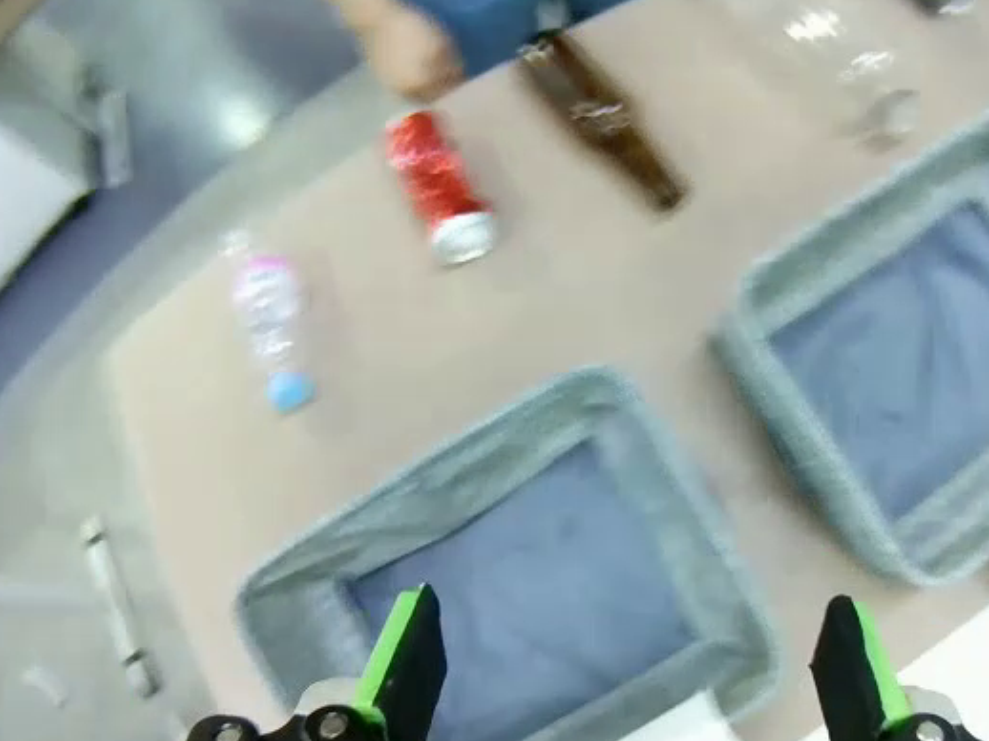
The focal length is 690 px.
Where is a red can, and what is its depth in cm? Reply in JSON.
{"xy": [436, 186], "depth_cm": 49.5}
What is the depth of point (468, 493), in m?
0.443
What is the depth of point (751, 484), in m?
0.468
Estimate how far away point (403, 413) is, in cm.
51.4
